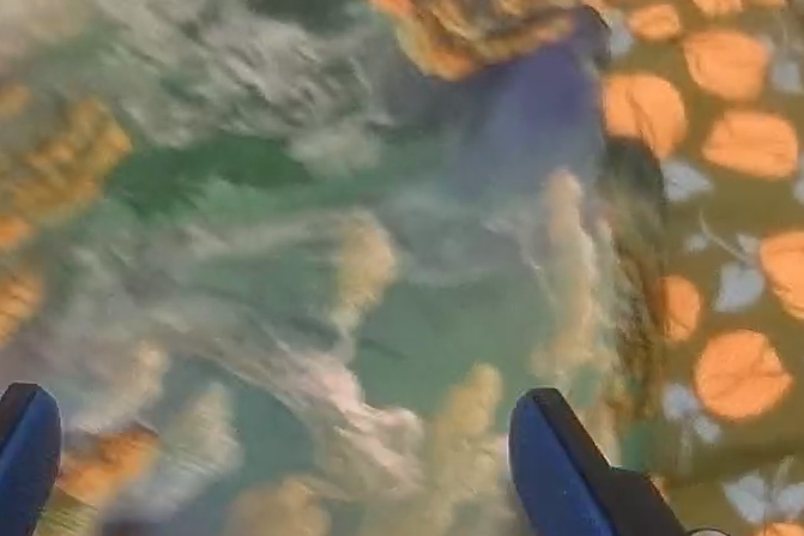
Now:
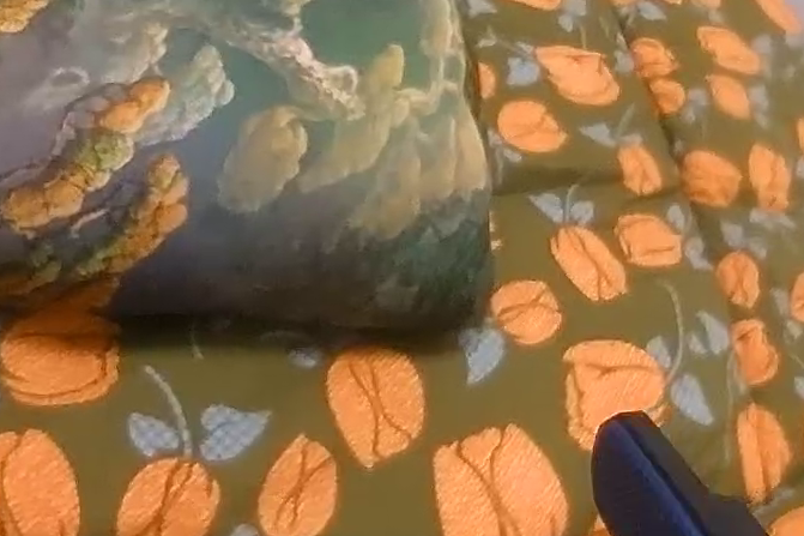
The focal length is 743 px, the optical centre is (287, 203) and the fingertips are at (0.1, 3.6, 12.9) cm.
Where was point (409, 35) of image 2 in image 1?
[513, 344]
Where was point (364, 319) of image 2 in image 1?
out of view
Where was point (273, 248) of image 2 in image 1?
out of view
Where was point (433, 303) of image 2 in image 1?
out of view
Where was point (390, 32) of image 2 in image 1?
[482, 344]
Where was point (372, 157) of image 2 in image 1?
out of view
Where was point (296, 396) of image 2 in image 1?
out of view
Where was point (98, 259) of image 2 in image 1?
out of view
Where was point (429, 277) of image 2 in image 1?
out of view
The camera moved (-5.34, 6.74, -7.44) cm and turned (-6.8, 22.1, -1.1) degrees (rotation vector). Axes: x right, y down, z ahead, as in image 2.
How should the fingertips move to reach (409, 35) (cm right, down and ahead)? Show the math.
Match in image 1: (513, 344)
Lens distortion: small
With the camera's turn undone = (513, 344) rotated by (6.8, -22.1, 1.1) degrees = (216, 251)
Parallax in y = 251 - 35 = 216 px
Pixels from centre = 251 - 203 = 48 px
Depth = (focal length * move down - pixels from centre * move ahead) / parallax = (743 * 6.74 - 48 * (-7.44)) / 216 = (5007.82 - (-357.12)) / 216 = 5364.94 / 216 = 24.8 cm
Right of the camera ~ 4.2 cm
Down from the camera ~ -5.8 cm
From the fingertips = (right, down, depth) - fingertips = (4.2, -5.8, 24.8) - (0.1, 3.6, 12.9) = (4.1, -9.4, 11.9) cm
Between the fingers? no
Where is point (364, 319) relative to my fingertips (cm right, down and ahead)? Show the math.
Match in image 1: out of view, so can't triangulate
Depth by eye ~ 22.4 cm
Right of the camera = (x - centre x) * depth / focal length = (364 - 287) * 22.4 / 743 = 2.3 cm
Down from the camera = (y - centre y) * depth / focal length = (319 - 203) * 22.4 / 743 = 3.5 cm
From the fingertips = (right, down, depth) - fingertips = (2.3, 3.5, 22.4) - (0.1, 3.6, 12.9) = (2.2, -0.1, 9.5) cm
Between the fingers? no
